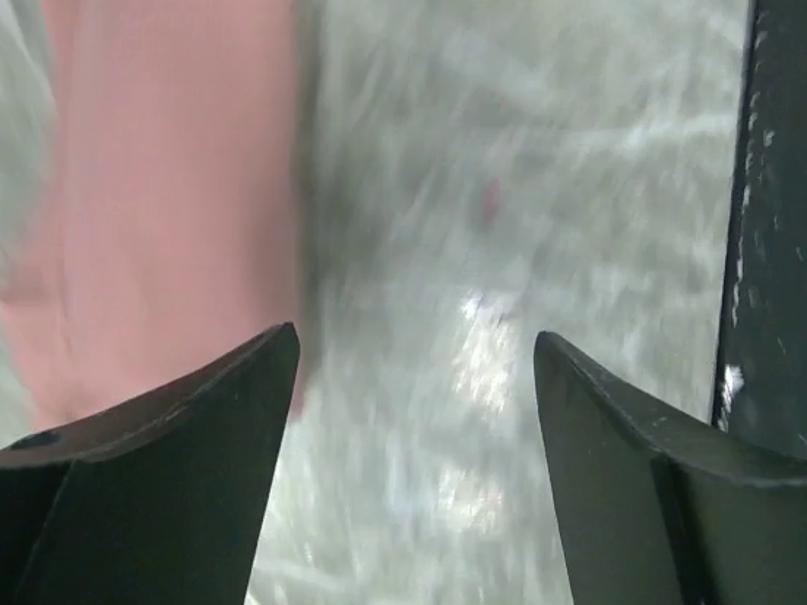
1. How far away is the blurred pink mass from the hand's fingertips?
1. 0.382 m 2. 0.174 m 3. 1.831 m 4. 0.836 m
2. 0.174 m
